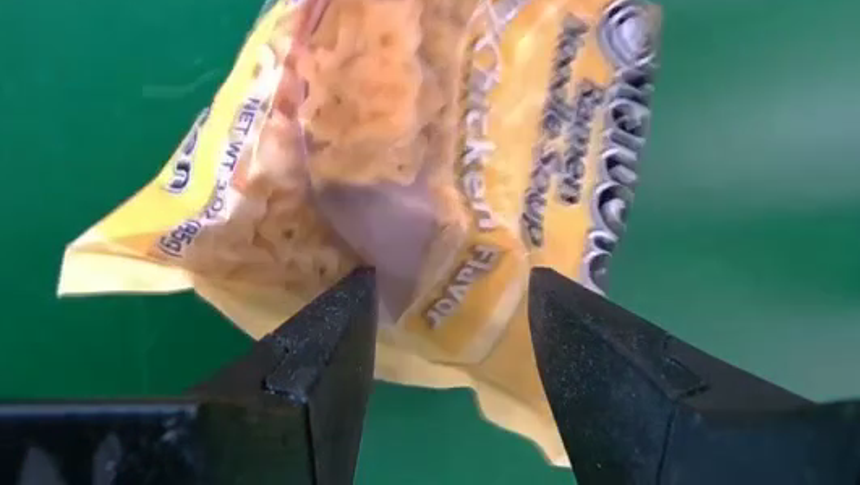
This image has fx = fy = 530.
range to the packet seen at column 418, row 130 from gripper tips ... 0.034 m
